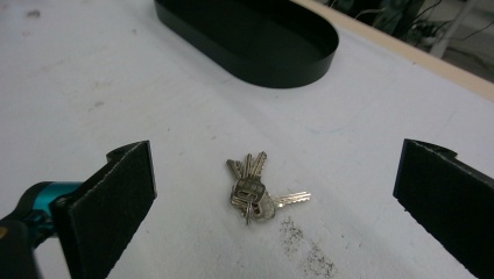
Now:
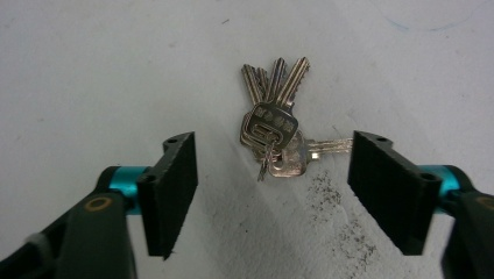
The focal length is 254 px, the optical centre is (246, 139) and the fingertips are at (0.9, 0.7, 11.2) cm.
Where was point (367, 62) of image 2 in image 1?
[300, 151]
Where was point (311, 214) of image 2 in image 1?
[285, 247]
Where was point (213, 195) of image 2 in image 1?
[216, 244]
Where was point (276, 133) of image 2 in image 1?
[253, 194]
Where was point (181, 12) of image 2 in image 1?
[185, 135]
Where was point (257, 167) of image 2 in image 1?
[244, 220]
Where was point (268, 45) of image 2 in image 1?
[241, 148]
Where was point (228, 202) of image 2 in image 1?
[227, 247]
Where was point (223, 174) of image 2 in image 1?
[221, 228]
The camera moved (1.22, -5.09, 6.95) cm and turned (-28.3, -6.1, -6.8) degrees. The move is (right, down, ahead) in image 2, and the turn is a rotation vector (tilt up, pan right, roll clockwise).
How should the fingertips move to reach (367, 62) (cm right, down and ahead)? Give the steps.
In image 1: (300, 151)
Lens distortion: small
Without the rotation = (300, 151) rotated by (28.3, 6.1, 6.8) degrees = (343, 25)
Shift in y = 25 - 62 = -37 px
Pixels from centre = 25 - 139 = -114 px
Depth = (focal length * move down - pixels from centre * move ahead) / shift = (254 * (-5.09) - (-114) * 6.95) / (-37) = (-1292.86 - (-792.3)) / (-37) = -500.56 / (-37) = 13.5 cm
Right of the camera = (x - centre x) * depth / focal length = (367 - 246) * 13.5 / 254 = 6.4 cm
Down from the camera = (y - centre y) * depth / focal length = (62 - 139) * 13.5 / 254 = -4.1 cm
Offset = (right, down, depth) - fingertips = (6.4, -4.1, 13.5) - (0.9, 0.7, 11.2) = (5.5, -4.8, 2.3) cm
Would the fingertips close on that exact spot? no
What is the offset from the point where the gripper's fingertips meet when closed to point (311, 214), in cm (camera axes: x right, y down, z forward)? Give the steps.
In image 1: (285, 247)
Lens distortion: small
Without the rotation = (285, 247) rotated by (28.3, 6.1, 6.8) degrees = (304, 122)
Shift in y = 122 - 214 = -92 px
Pixels from centre = 122 - 139 = -17 px
Depth = (focal length * move down - pixels from centre * move ahead) / shift = (254 * (-5.09) - (-17) * 6.95) / (-92) = (-1292.86 - (-118.15)) / (-92) = -1174.71 / (-92) = 12.8 cm
Right of the camera = (x - centre x) * depth / focal length = (311 - 246) * 12.8 / 254 = 3.3 cm
Down from the camera = (y - centre y) * depth / focal length = (214 - 139) * 12.8 / 254 = 3.8 cm
Offset = (right, down, depth) - fingertips = (3.3, 3.8, 12.8) - (0.9, 0.7, 11.2) = (2.4, 3.1, 1.6) cm
Would the fingertips close on that exact spot? no
